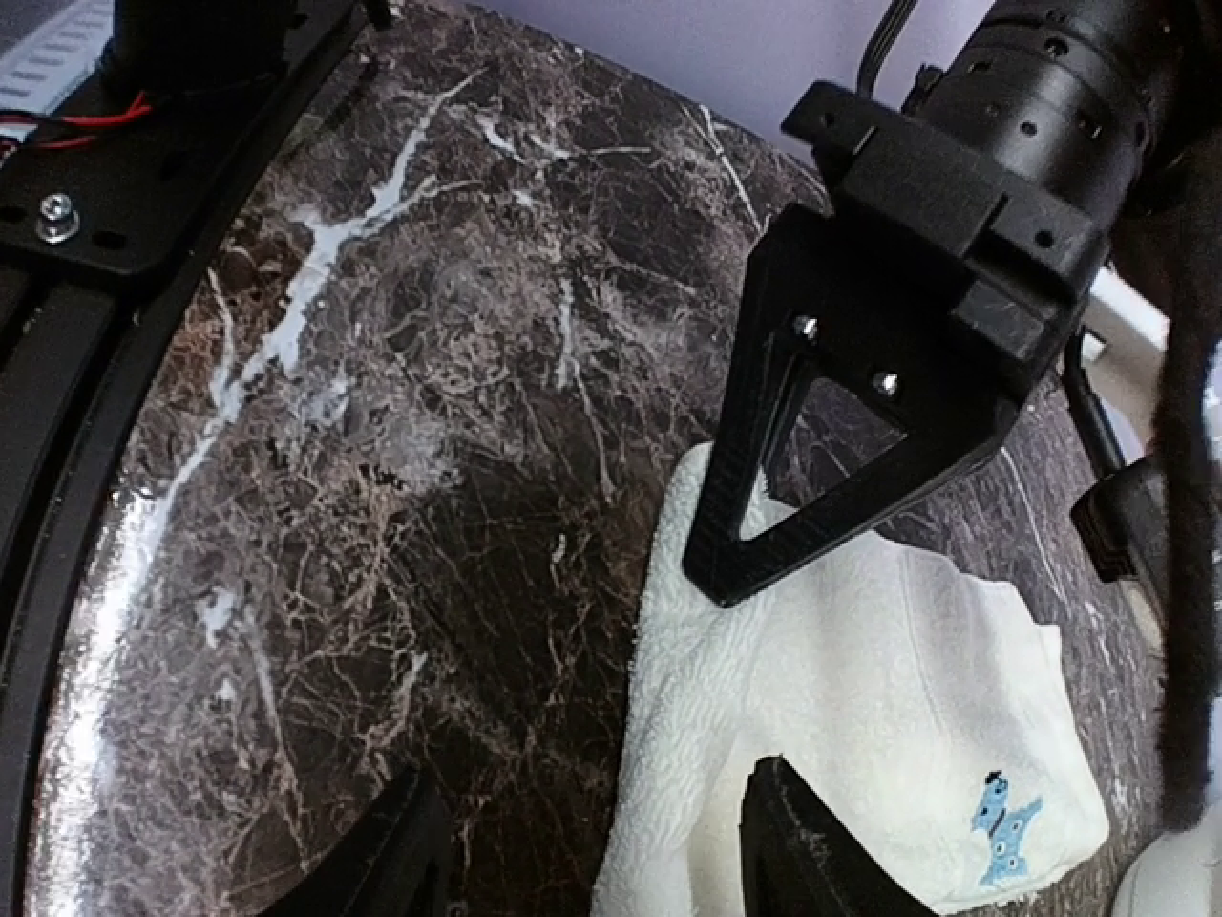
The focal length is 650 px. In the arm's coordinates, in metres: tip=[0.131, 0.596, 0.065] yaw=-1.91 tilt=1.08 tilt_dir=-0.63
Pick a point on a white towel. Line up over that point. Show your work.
White towel: pixel (902, 679)
Going straight down, the gripper lands at: (491, 800)
Offset right in the image: about 0.125 m
Offset up in the image: about 0.033 m
Image right, in the arm's axes = (cos(yaw), sin(yaw)) = (cos(-1.91), sin(-1.91)) = (-0.333, -0.943)
Image up, in the arm's axes = (-sin(yaw), cos(yaw)) = (0.943, -0.333)
Move = offset right * image right + offset up * image up = 0.125 * (-0.333, -0.943) + 0.033 * (0.943, -0.333) = (-0.011, -0.129) m
New position = tip + move = (0.131, 0.596) + (-0.011, -0.129) = (0.120, 0.467) m
Distance to move = sqrt((-0.011)^2 + (-0.129)^2) = 0.129 m
Lined up before the move (within 0.02 m)? 0.129 >= 0.02, so no
